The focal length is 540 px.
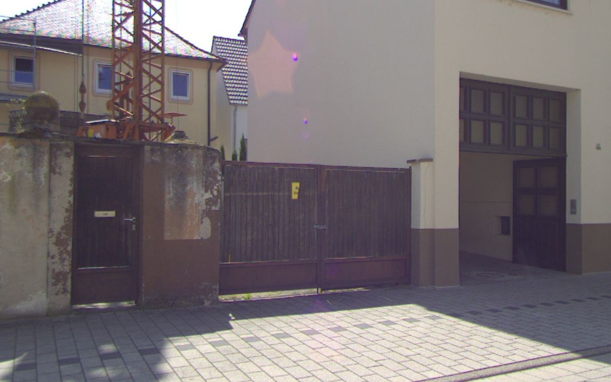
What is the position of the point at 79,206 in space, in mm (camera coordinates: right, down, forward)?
(-2950, 192, 7066)

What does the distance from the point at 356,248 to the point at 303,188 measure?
1360 millimetres

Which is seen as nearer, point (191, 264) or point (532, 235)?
point (191, 264)

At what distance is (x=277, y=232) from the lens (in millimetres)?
8243

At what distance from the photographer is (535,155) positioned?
11.7m

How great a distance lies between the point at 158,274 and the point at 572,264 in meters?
8.32

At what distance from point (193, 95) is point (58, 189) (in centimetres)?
1910

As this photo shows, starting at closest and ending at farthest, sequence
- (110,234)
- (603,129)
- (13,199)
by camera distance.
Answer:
(13,199) < (110,234) < (603,129)

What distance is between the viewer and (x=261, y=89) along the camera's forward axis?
656 inches

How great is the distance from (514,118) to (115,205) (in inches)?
300

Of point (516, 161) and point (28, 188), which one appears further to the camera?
point (516, 161)

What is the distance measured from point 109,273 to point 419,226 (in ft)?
16.3

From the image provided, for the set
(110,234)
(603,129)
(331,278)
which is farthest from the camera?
(603,129)

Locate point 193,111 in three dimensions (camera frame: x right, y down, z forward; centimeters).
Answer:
(-523, -359, 2514)

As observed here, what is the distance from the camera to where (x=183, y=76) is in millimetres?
24965

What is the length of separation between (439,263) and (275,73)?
335 inches

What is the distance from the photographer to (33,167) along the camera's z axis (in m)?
6.52

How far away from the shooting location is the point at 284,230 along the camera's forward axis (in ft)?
27.4

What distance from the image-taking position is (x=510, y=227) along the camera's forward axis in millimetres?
12434

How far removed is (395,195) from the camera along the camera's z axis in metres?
9.20

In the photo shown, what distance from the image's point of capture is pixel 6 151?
638 cm

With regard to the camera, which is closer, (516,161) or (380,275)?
(380,275)

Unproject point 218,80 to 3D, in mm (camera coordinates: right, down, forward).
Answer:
(-4826, -5897, 29837)
